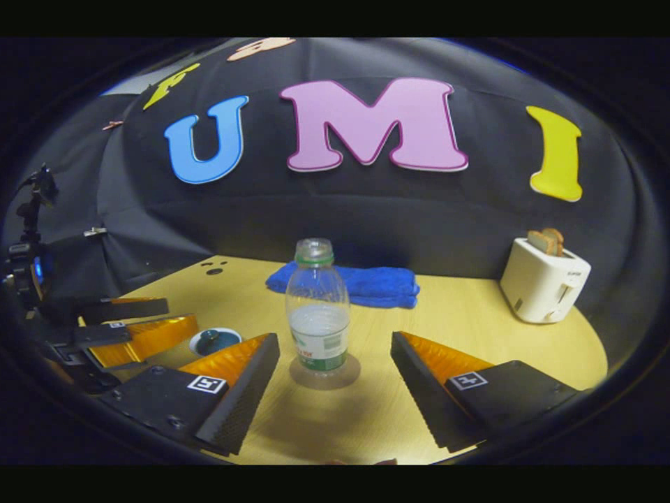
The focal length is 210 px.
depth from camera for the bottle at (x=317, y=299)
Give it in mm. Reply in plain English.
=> The bottle at (x=317, y=299) is at a depth of 183 mm.
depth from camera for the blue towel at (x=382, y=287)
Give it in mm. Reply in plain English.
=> The blue towel at (x=382, y=287) is at a depth of 458 mm.
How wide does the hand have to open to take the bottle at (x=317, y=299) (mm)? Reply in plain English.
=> The span of the bottle at (x=317, y=299) from edge to edge is 59 mm.
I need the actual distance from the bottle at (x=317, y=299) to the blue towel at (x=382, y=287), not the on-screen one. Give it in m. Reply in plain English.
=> From the bottle at (x=317, y=299) to the blue towel at (x=382, y=287) it is 0.302 m.
